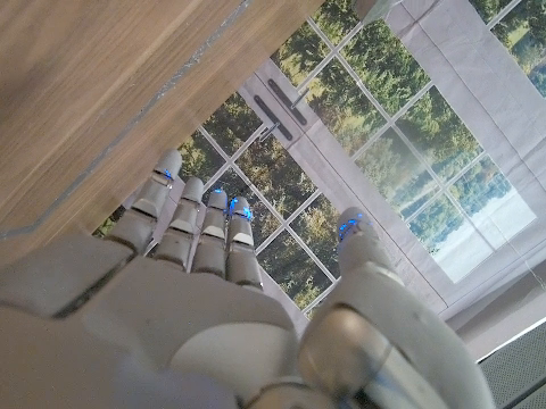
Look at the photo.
If I'm looking through this camera, how far away is the spot at (366, 150)?
A) 37.0 centimeters
B) 60.2 centimeters
Answer:
B
Tell me the distance from the viewpoint to the spot at (156, 34).
A) 16.4 centimeters
B) 27.5 centimeters
Answer:
A
What's the camera depth reading for the spot at (223, 180)?
A) 12.6 centimeters
B) 62.7 centimeters
C) 36.7 centimeters
D) 21.5 centimeters
Answer:
B
Less than 100 centimeters between the lens and the spot at (465, 97)?
A) No
B) Yes
Answer:
B
distance from camera to the spot at (272, 251)?
A) 128.8 centimeters
B) 524.2 centimeters
C) 259.9 centimeters
D) 63.9 centimeters
Answer:
D
